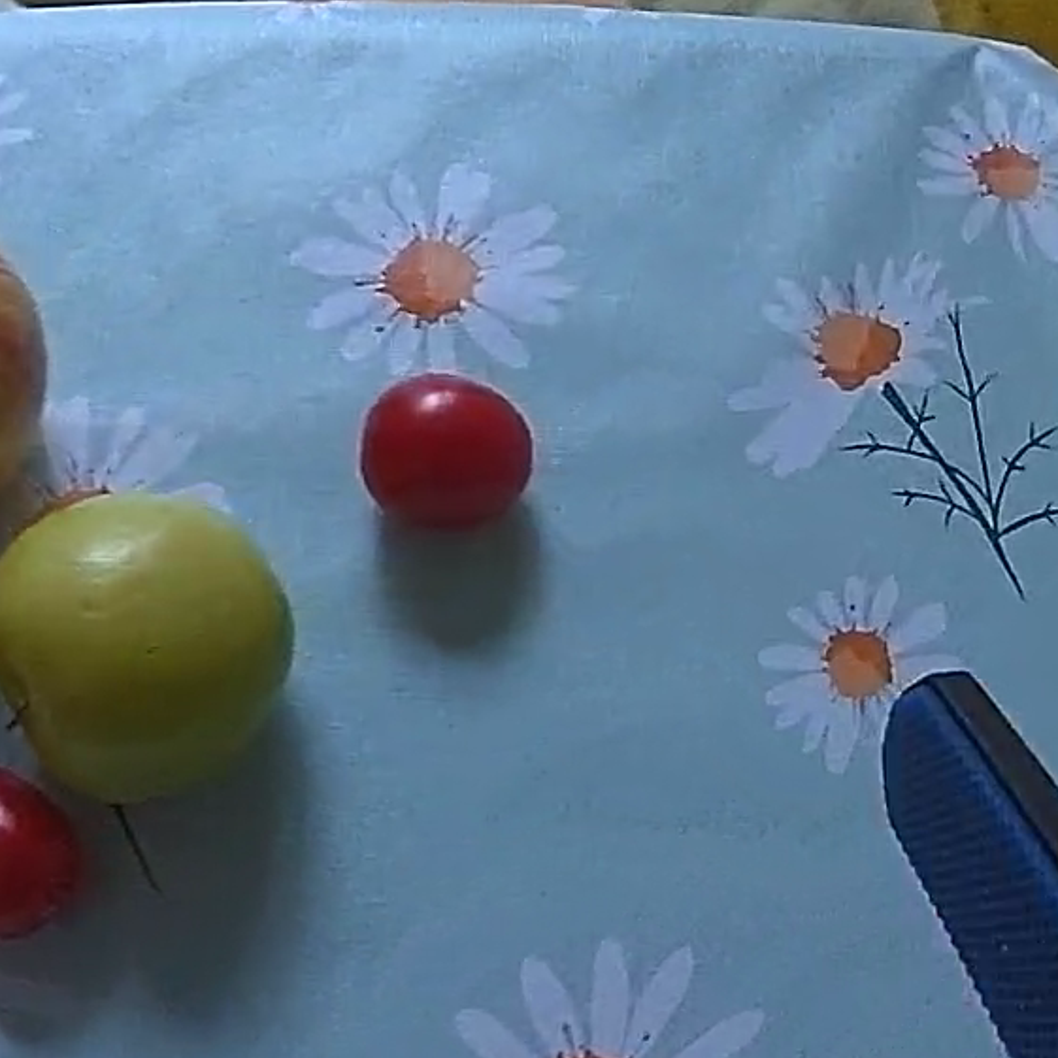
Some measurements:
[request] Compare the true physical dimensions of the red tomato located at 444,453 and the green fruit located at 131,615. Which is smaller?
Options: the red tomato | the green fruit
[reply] the red tomato
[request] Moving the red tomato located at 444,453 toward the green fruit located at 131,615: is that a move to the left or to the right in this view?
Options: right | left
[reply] left
